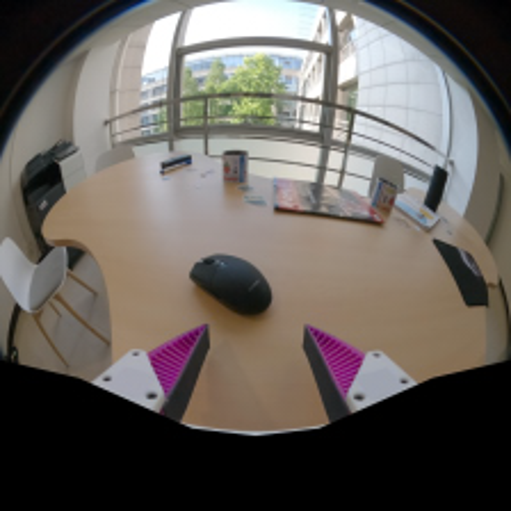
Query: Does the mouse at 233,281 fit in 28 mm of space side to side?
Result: Nope
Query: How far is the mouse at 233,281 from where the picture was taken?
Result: Around 220 mm
